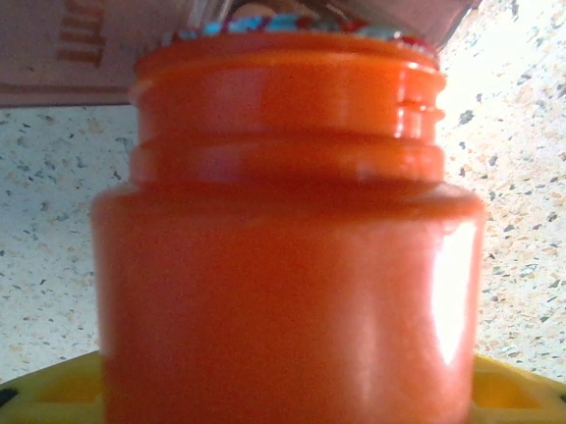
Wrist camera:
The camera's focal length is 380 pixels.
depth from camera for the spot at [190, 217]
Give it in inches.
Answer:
1.7in
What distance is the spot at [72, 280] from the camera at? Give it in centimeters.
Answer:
12.5cm
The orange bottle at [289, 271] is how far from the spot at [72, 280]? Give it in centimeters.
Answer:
10.9cm
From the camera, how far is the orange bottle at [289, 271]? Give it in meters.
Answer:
0.043m
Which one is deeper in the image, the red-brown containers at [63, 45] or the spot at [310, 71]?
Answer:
The red-brown containers at [63, 45]
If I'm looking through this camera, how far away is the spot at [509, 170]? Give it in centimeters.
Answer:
10.6cm
